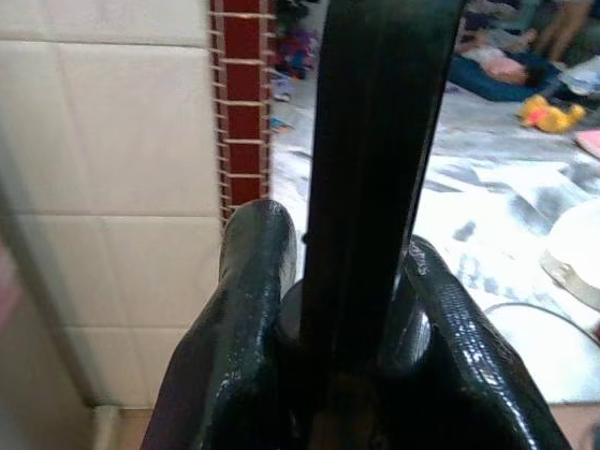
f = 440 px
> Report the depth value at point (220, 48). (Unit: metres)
approx. 0.485 m
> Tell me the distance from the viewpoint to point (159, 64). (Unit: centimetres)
approx. 49.6 cm
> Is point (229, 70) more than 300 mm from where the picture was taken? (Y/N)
Y
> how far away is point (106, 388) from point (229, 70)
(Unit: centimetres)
approx. 67.6 cm
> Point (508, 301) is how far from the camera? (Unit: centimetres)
approx. 121.0 cm
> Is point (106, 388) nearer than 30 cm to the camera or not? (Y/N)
N
